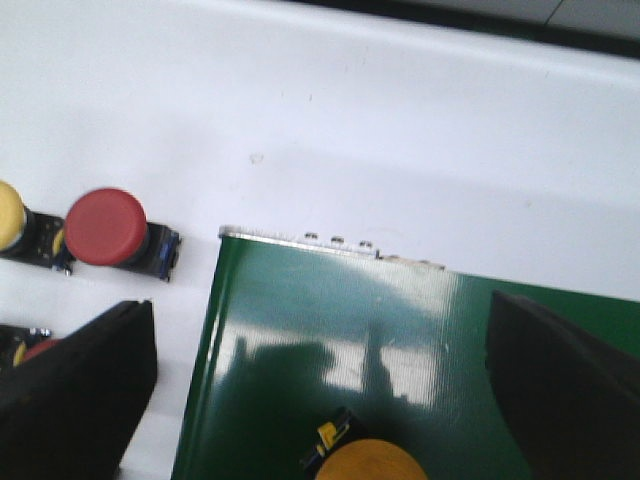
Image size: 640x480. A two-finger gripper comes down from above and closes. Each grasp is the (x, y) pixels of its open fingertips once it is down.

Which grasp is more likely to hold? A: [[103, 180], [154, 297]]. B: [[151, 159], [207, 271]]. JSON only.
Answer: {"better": "A", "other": "slips"}

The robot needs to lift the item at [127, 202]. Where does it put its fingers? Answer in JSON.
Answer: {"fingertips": [[89, 288], [161, 193]]}

